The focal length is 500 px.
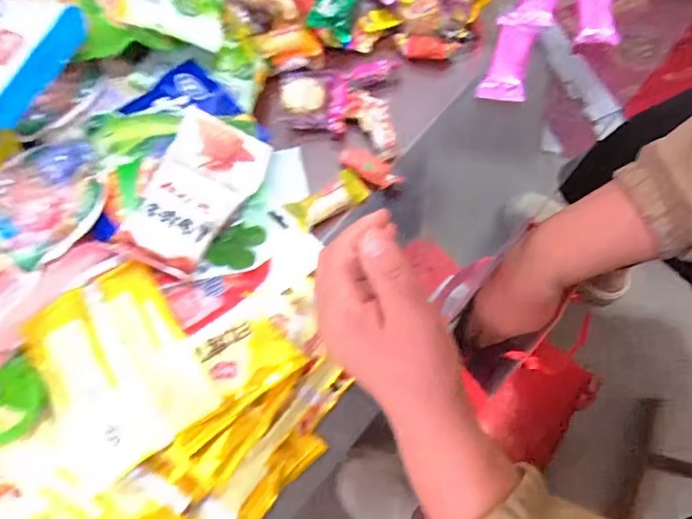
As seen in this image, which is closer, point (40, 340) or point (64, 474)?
point (64, 474)

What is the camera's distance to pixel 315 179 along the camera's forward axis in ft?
1.693

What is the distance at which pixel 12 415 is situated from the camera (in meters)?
0.359

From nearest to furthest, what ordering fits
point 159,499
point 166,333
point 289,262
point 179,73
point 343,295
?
1. point 343,295
2. point 159,499
3. point 166,333
4. point 289,262
5. point 179,73

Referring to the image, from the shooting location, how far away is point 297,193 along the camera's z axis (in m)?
0.512

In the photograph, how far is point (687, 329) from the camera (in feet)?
2.642

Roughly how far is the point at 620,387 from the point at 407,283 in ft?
2.639

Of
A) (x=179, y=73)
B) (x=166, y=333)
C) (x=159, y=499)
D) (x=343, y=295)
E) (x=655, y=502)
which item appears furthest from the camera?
(x=655, y=502)

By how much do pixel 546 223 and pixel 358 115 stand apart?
20.3 centimetres

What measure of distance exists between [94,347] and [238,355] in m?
0.099

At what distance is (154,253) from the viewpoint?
40.4 centimetres

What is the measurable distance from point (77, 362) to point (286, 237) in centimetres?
18.2

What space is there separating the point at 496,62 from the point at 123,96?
1.170ft

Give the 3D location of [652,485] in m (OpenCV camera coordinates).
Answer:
(0.527, 0.389, 0.783)

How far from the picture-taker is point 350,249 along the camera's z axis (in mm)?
301

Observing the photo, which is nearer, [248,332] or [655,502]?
[248,332]

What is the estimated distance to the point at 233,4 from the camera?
1.664 ft

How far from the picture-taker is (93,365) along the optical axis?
14.39 inches

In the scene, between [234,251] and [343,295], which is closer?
[343,295]

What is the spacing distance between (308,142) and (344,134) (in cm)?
3.8

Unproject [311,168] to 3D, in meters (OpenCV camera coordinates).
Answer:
(-0.033, -0.090, 0.511)

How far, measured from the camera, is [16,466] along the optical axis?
1.172 ft

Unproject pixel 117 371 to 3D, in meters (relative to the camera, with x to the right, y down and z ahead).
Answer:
(-0.157, 0.079, 0.361)
